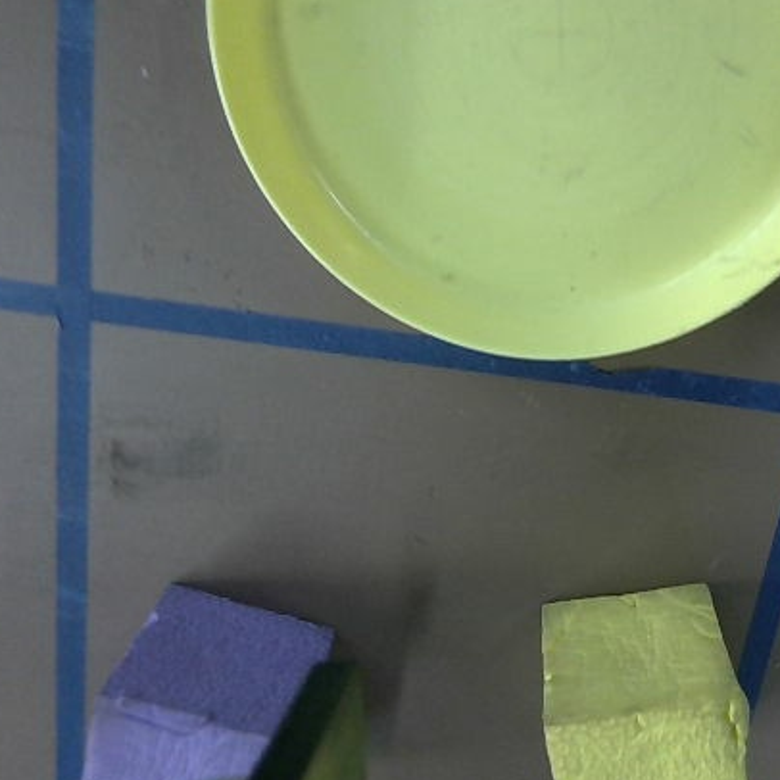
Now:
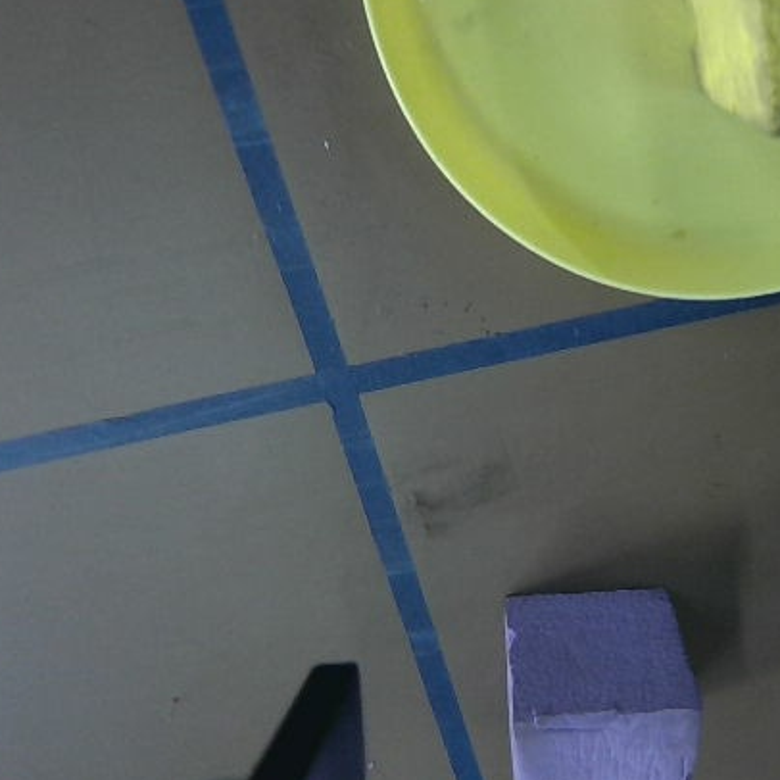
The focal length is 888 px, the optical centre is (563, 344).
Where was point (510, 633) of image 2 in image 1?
[153, 616]
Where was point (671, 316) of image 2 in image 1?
[421, 354]
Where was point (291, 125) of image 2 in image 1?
[116, 41]
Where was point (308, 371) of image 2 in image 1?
[49, 281]
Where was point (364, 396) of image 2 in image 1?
[95, 325]
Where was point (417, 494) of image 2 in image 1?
[116, 444]
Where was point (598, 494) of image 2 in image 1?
[298, 508]
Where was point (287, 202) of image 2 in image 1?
[87, 110]
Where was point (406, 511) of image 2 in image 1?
[99, 458]
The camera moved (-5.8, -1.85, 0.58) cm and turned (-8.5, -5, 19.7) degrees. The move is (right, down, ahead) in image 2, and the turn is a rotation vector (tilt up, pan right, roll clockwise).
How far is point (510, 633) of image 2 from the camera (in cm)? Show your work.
Same point in image 1: (153, 616)
Lens distortion: small
With the camera's turn undone = (153, 616) rotated by (8.5, 5, -19.7) degrees = (342, 573)
Shift in x = 342 − 510 = -168 px
Pixels from centre = 342 − 563 = -221 px
Depth = (focal length × move right − pixels from centre × move ahead) / shift = (888 × (-5.8) − (-221) × 0.58) / (-168) = (-5150.4 − (-128.18)) / (-168) = -5022.22 / (-168) = 29.9 cm
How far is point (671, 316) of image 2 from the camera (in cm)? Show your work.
Same point in image 1: (421, 354)
Lens distortion: small
With the camera's turn undone = (421, 354) rotated by (8.5, 5, -19.7) degrees = (487, 259)
Shift in x = 487 − 671 = -184 px
Pixels from centre = 487 − 563 = -76 px
Depth = (focal length × move right − pixels from centre × move ahead) / shift = (888 × (-5.8) − (-76) × 0.58) / (-184) = (-5150.4 − (-44.08)) / (-184) = -5106.32 / (-184) = 27.8 cm
